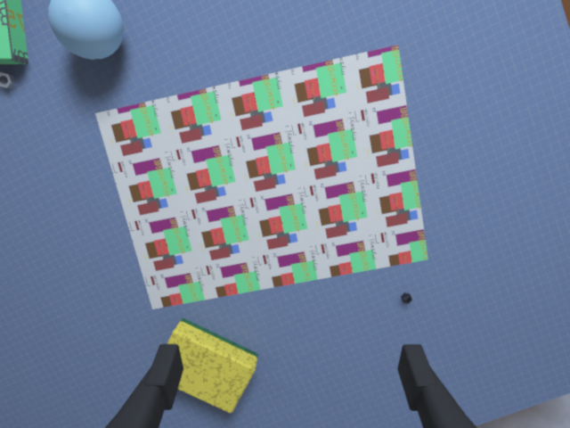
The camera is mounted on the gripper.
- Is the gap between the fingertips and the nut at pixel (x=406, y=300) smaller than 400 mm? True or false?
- true
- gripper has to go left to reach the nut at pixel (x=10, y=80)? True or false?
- true
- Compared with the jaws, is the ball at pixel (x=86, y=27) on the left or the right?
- left
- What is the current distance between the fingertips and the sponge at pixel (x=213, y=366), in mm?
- about 260 mm
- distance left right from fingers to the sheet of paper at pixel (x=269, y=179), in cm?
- 2.0 cm left
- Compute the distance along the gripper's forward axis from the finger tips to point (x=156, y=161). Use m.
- about 0.243 m
